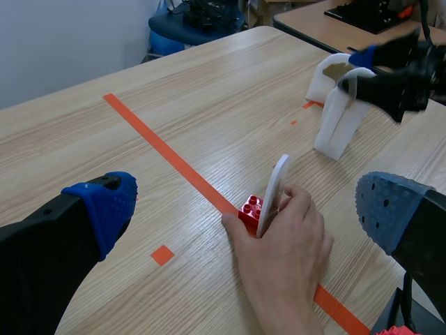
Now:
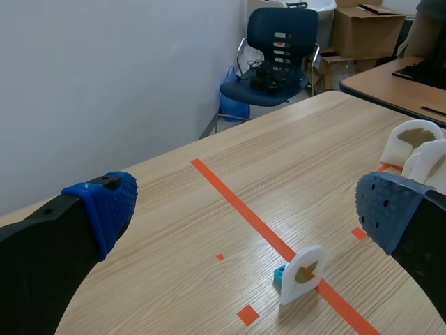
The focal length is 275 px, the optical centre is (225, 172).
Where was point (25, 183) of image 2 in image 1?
out of view
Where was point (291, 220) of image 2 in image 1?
[213, 157]
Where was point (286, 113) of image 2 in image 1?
[214, 47]
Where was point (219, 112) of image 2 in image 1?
[151, 51]
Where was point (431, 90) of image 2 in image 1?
[357, 31]
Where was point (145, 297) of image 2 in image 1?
hidden
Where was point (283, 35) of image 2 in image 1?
out of view
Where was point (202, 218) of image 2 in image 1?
[114, 158]
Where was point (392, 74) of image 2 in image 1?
[324, 13]
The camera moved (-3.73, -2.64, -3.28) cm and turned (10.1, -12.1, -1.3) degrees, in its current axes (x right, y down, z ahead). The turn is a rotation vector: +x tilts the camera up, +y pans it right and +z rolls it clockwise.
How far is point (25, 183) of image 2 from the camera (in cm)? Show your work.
In image 1: out of view, so can't triangulate
Estimated depth ≈ 73.5 cm
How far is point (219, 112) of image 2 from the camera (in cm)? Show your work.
In image 1: (151, 51)
Lens distortion: small
With the camera's turn undone = (151, 51) rotated by (-10.1, 12.1, 1.3) degrees = (215, 107)
Shift in y = 107 − 112 = -5 px, too small to triangulate
Estimated depth ≈ 223.6 cm
